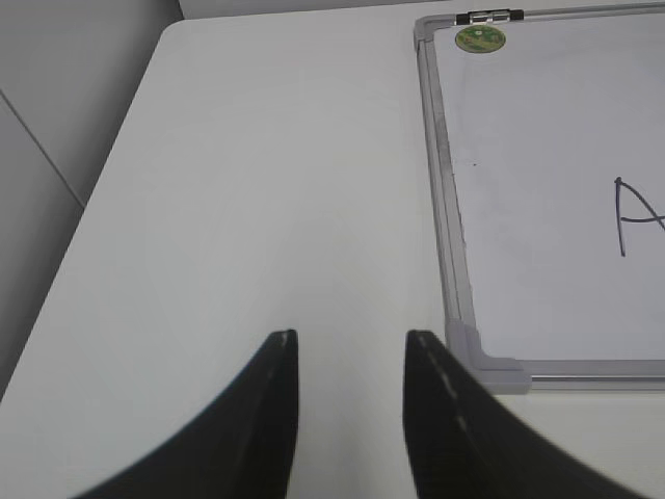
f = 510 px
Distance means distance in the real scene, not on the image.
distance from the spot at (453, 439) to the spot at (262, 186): 41.2 cm
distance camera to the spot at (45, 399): 36.2 cm
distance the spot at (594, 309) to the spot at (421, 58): 33.2 cm
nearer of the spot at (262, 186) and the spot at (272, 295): the spot at (272, 295)
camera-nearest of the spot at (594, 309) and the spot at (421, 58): the spot at (594, 309)
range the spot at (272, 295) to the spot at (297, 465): 12.6 cm
